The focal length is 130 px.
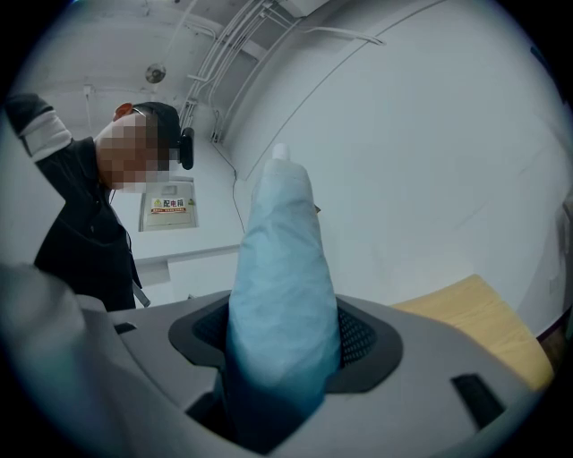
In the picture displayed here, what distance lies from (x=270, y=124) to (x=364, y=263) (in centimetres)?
124.5

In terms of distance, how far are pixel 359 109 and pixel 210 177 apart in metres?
1.375

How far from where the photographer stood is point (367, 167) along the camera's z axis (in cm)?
56.6

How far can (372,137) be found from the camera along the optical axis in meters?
0.524

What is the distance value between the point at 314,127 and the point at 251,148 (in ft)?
2.396

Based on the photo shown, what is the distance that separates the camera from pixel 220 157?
1.452 m

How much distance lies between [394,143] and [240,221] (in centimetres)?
125.2

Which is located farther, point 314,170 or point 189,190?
point 189,190

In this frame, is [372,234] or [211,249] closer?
[372,234]

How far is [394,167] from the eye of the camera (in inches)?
18.97

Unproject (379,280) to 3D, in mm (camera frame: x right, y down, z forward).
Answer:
(450, 261, 566)

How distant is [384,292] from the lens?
54.6 cm

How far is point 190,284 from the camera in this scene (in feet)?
2.596

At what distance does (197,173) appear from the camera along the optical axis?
3.822 ft

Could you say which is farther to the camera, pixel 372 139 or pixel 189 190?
pixel 189 190

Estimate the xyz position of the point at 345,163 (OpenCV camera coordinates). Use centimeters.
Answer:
(30.2, -33.5, 63.9)

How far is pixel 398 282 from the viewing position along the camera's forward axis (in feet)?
1.640
